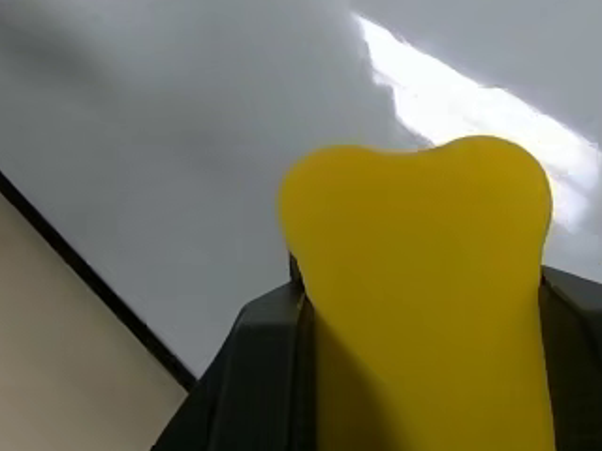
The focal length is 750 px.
- Can you tell how far the spot at pixel (493, 324) is from the camera? [inches]
- 3 in
- What depth does the camera see the spot at pixel (42, 205) at? [inches]
- 8 in
- Please tell me the depth of the eraser @ (429, 348) as seen from the camera. [inches]
- 3 in
- From where this photo was taken, how far away is the spot at pixel (516, 173)? [inches]
- 4 in
- camera to the spot at pixel (427, 435) distance pls
[inches]
- 3 in
- What depth does the camera see the spot at pixel (288, 311) at? [inches]
- 3 in
